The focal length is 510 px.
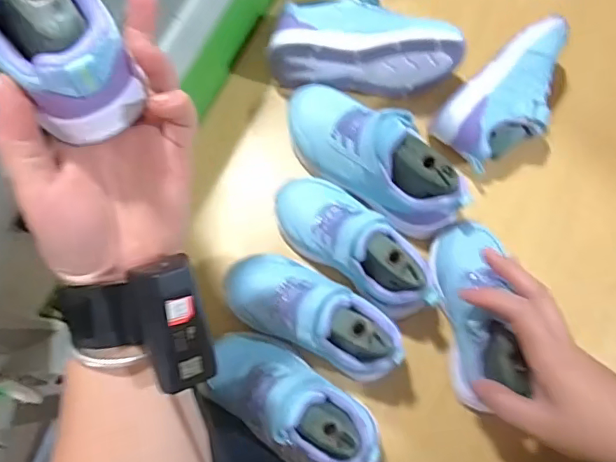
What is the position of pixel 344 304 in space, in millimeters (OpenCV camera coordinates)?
(29, 59, 413)

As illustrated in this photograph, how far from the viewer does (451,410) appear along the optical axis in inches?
17.74

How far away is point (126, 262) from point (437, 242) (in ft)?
0.982

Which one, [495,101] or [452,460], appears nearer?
[452,460]

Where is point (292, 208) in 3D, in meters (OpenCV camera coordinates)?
(-0.015, -0.021, 0.480)

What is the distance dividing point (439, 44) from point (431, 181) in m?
0.142

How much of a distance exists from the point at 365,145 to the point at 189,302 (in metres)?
0.247

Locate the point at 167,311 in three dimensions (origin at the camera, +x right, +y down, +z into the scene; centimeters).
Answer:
(-6.9, 4.0, 25.2)

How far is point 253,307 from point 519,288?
219 millimetres

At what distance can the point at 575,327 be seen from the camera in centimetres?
47.4

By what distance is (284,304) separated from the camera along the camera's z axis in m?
0.429

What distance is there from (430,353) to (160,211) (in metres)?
0.297

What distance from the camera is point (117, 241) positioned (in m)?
0.279

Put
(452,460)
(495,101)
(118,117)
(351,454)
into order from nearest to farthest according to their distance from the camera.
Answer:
1. (118,117)
2. (351,454)
3. (452,460)
4. (495,101)

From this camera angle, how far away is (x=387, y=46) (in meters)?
0.485

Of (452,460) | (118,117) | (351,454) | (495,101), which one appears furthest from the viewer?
(495,101)

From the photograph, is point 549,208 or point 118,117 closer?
point 118,117

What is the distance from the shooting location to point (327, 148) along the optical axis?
1.580 feet

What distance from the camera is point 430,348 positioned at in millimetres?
474

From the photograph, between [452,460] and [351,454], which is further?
[452,460]

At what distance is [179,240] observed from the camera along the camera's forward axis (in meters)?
0.290

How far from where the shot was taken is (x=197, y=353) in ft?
0.883

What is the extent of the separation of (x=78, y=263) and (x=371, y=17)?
367mm
